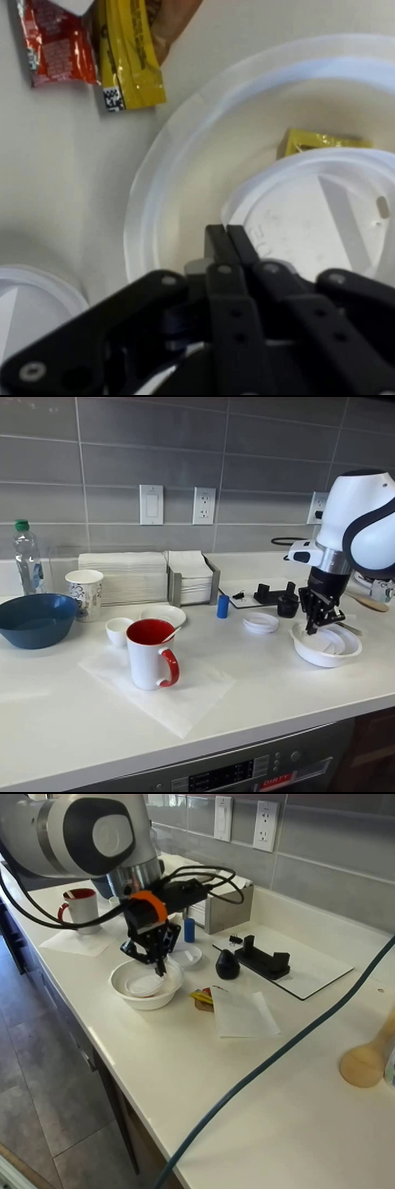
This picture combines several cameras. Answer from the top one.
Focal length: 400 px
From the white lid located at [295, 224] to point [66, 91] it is 131 mm.
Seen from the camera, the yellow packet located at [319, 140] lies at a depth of 194 mm.
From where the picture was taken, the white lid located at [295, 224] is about 205 mm away.
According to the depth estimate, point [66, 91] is 195 mm from the camera.
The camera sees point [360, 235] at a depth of 206 mm.
